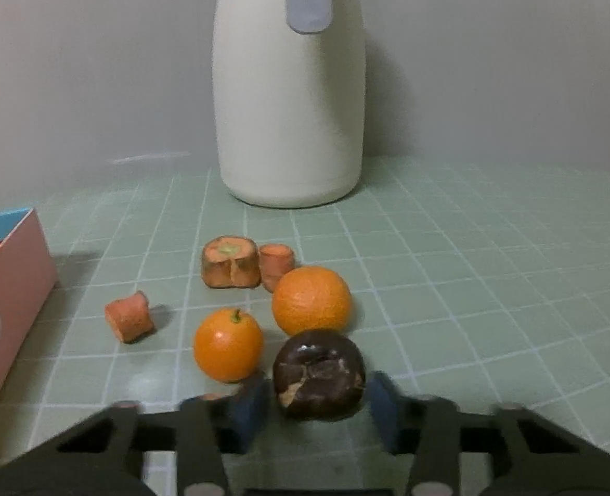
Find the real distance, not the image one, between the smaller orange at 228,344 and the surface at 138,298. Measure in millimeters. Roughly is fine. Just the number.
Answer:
69
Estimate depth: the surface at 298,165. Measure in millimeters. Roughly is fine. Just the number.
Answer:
302
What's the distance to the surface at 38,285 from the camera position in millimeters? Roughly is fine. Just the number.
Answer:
212
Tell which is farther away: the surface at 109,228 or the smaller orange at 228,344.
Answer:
surface at 109,228
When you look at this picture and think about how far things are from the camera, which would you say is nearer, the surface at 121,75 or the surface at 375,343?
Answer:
surface at 375,343
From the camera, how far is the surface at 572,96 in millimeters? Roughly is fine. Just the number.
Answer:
443
